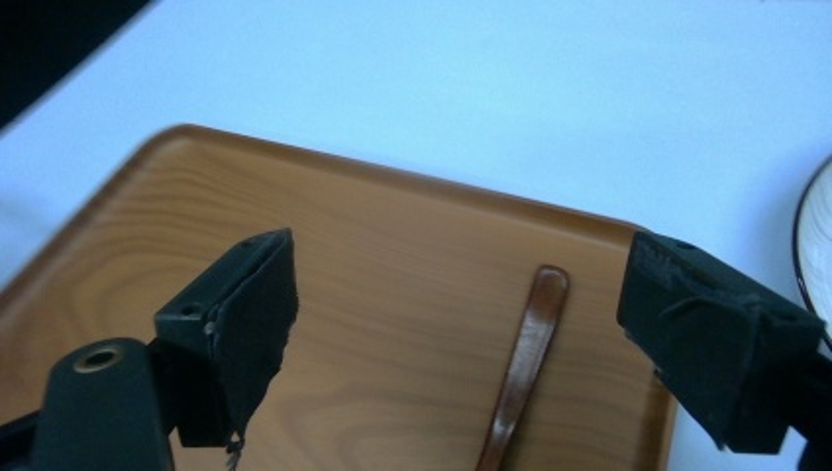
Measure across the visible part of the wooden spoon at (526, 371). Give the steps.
Real size ≈ 1.4 cm
Endpoints: (506, 365), (538, 375)
Size in pixels = √((538 - 506)² + (375 - 365)²) = 34 px
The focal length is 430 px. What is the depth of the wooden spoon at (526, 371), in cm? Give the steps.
Depth = focal length · real size / size in pixels = 430 · 1.4 / 34 = 17.7 cm
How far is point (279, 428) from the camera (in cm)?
19.9
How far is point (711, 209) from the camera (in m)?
0.213
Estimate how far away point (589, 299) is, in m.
0.199
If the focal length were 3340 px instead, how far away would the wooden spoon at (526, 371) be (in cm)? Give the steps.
Depth = focal length · real size / size in pixels = 3340 · 1.4 / 34 = 137.5 cm
